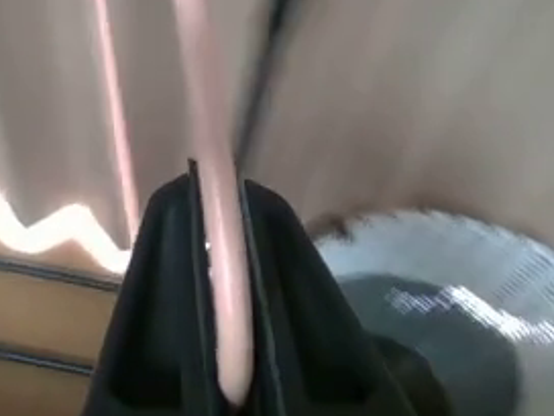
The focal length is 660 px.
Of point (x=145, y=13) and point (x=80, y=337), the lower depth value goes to point (x=145, y=13).
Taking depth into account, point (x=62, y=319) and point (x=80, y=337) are 0.05 m apart.
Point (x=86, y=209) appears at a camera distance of 1.18 m.
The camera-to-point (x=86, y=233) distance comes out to 1.17 m.
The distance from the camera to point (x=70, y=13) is 0.79 m.
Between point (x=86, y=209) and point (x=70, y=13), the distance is 0.47 m.
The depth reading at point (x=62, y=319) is 1.09 m.
